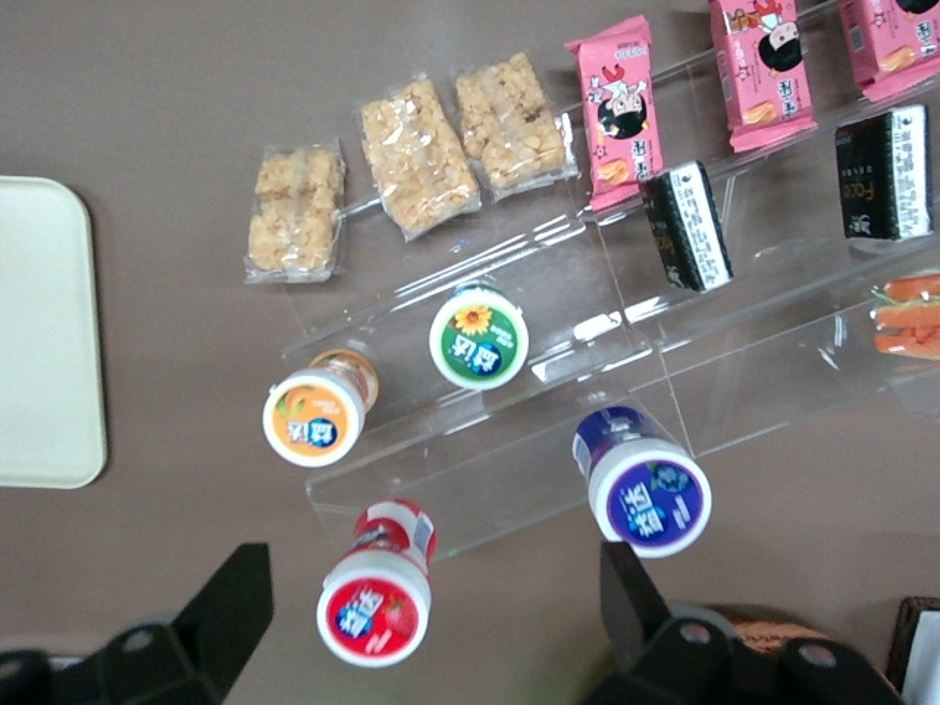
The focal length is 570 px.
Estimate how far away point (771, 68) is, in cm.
38.0
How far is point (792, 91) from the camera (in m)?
0.383
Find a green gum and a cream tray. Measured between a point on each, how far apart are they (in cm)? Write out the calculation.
Green gum: at (478, 337), depth ≈ 31.1 cm
Cream tray: at (44, 337), depth ≈ 48.5 cm
Offset in the image plane ≈ 37.4 cm
Depth offset = 48.5 - 31.1 = 17.4 cm
Total distance = √(offset in the image plane² + depth offset²) = √(37.4² + 17.4²) = 41.2 cm
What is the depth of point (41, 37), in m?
0.444
